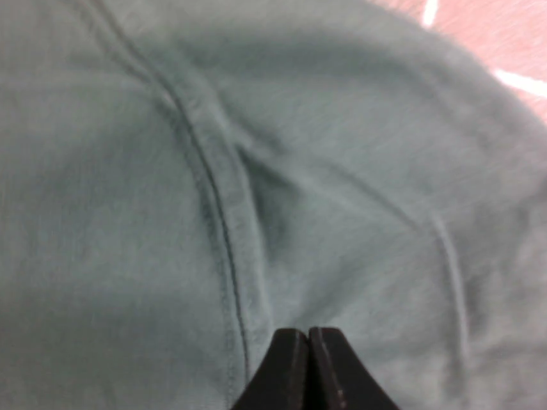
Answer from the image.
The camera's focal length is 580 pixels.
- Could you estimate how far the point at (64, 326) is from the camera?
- ~14.2 cm
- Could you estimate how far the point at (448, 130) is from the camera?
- ~15.0 cm
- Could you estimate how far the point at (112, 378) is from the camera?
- ~14.1 cm
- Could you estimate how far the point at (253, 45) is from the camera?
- ~14.7 cm
